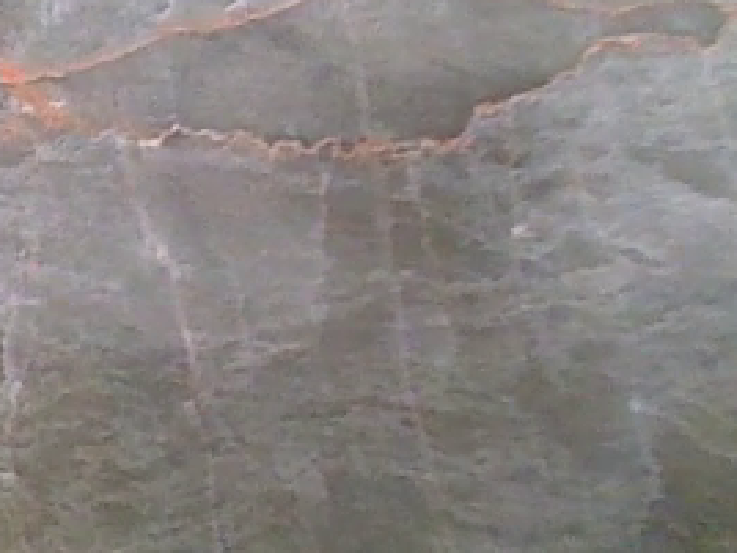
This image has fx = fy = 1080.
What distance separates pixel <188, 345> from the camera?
The camera is 0.113 metres from pixel <188, 345>.

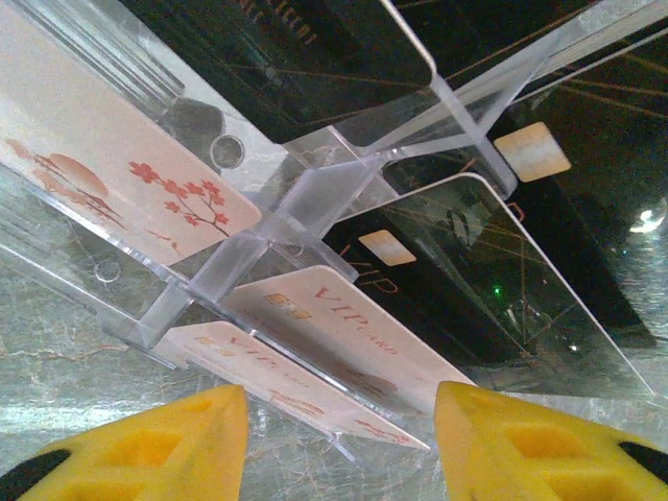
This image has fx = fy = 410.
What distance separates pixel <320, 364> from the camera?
The camera is 0.115 metres from pixel <320, 364>.

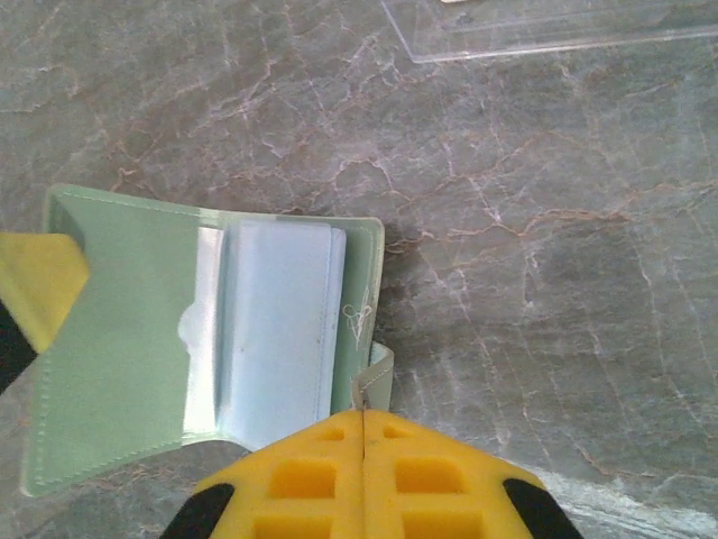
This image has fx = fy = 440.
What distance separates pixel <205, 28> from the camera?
The camera is 0.206 metres from pixel <205, 28>.

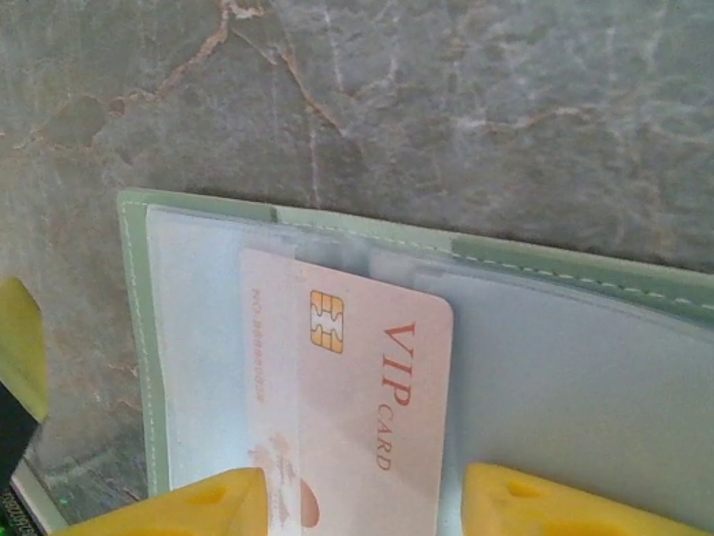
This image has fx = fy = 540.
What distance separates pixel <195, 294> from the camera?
The camera is 0.140 metres from pixel <195, 294>.

